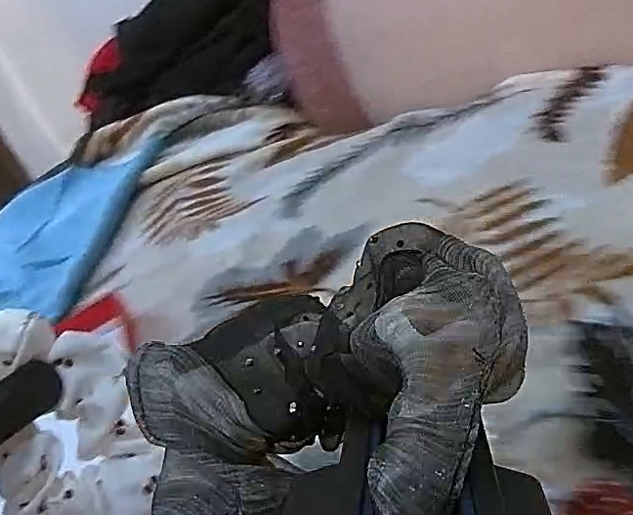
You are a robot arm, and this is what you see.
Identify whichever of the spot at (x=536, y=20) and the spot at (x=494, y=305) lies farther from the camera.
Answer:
The spot at (x=536, y=20).
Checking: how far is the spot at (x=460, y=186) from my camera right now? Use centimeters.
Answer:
Around 42.6 cm.
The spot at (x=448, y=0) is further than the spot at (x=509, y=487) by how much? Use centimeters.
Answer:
Around 44.4 cm.
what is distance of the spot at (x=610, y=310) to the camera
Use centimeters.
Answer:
Around 27.2 cm.
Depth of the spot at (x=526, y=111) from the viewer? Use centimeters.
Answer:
Around 47.4 cm.
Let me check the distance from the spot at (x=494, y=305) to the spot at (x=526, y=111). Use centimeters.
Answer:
Around 41.9 cm.
